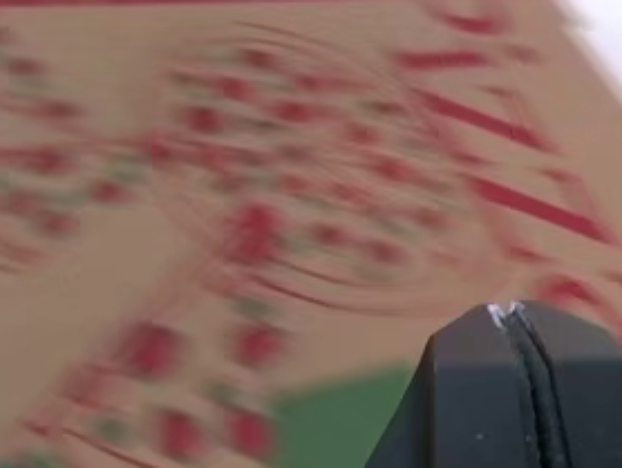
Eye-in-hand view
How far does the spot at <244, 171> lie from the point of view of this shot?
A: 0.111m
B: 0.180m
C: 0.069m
B
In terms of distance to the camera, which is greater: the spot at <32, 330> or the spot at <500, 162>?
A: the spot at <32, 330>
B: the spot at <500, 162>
B
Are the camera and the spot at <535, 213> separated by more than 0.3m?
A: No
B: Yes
A
